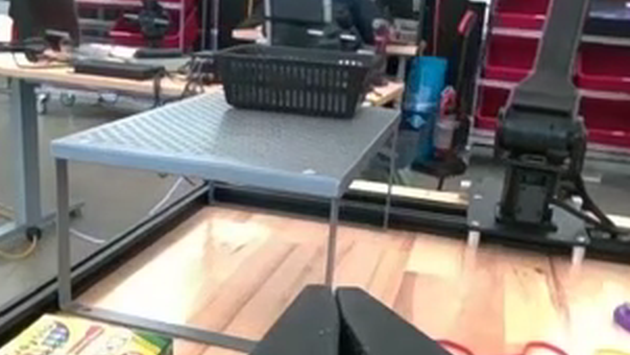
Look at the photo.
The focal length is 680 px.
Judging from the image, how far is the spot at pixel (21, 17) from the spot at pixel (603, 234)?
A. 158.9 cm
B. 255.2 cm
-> B
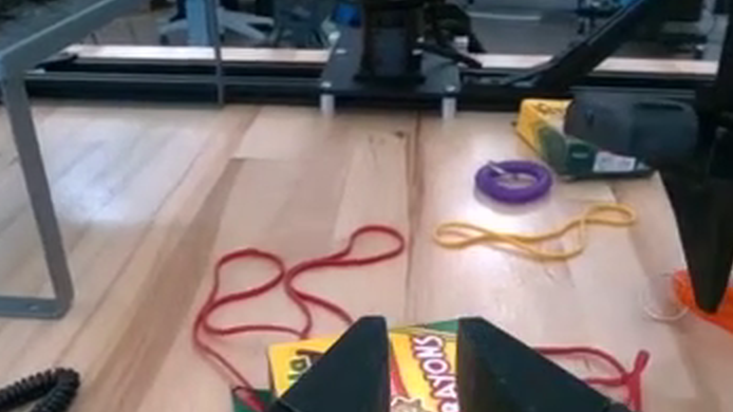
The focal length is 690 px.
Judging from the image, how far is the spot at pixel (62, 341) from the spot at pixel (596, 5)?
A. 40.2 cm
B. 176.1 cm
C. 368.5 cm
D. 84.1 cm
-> C
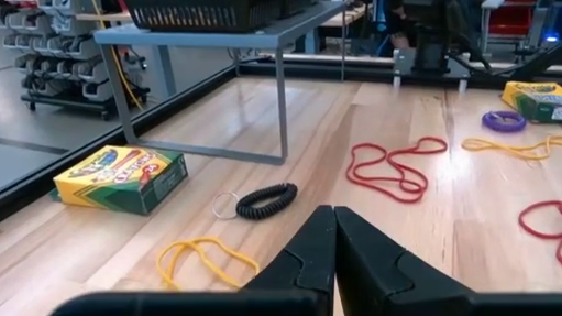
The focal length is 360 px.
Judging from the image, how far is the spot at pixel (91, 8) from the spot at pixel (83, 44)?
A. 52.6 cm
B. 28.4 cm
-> B
